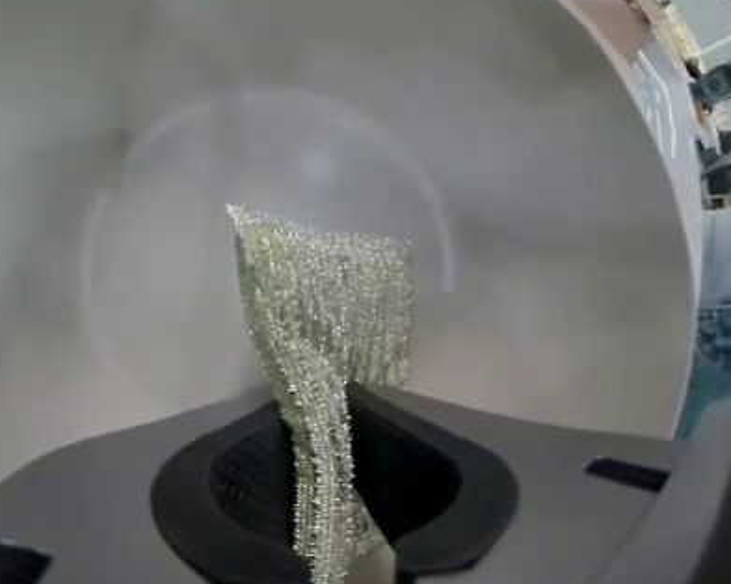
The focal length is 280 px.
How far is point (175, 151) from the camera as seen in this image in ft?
0.37

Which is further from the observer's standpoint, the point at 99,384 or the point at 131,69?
the point at 99,384

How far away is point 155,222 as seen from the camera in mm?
115

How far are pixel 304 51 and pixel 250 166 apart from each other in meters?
0.07

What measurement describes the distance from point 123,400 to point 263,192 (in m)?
0.14

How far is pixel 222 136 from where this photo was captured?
0.394 ft

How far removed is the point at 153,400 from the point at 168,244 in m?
0.09

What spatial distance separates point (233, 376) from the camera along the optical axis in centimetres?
13.5

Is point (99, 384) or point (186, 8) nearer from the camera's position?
point (186, 8)

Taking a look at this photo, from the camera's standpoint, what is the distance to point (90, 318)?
108mm

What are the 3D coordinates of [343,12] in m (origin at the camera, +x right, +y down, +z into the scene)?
(-0.006, -0.136, 0.098)

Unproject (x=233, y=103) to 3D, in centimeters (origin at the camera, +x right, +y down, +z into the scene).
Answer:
(-6.8, -10.0, 11.7)

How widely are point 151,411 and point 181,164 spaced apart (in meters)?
0.14

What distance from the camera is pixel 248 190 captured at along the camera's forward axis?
0.421 ft

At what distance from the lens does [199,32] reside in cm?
9.0

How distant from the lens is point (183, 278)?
4.84 inches

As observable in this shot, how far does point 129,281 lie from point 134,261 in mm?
11

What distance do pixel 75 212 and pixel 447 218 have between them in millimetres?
203

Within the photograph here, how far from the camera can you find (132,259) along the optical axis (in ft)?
0.37

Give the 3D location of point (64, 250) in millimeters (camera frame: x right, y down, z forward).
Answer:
(-151, -16, 93)
